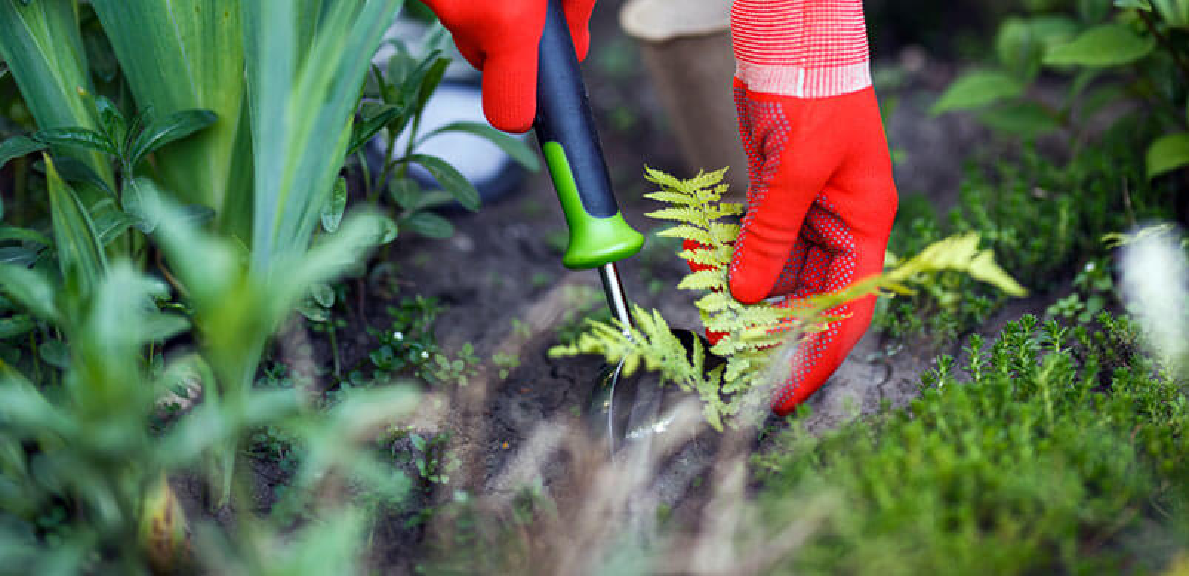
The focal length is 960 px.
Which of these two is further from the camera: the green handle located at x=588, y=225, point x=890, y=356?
point x=890, y=356
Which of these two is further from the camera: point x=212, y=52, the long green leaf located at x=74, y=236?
point x=212, y=52
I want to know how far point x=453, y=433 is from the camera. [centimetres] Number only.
67.0
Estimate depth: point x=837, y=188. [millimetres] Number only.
591
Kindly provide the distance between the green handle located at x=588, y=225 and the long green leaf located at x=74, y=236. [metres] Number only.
0.289
